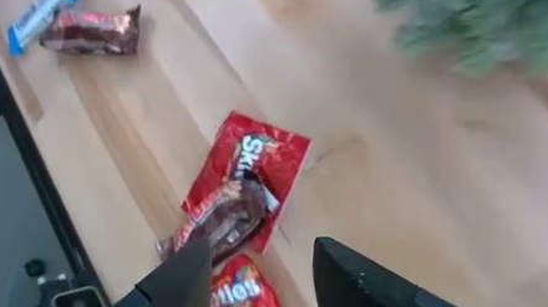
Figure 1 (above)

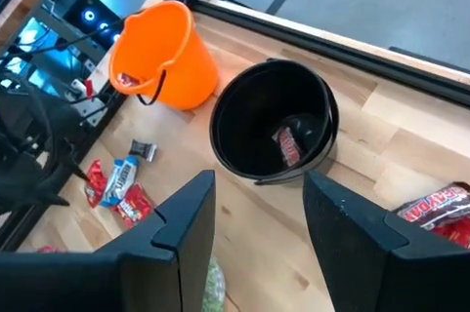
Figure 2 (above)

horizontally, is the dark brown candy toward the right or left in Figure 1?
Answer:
Left
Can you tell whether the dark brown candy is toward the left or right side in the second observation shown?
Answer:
Right
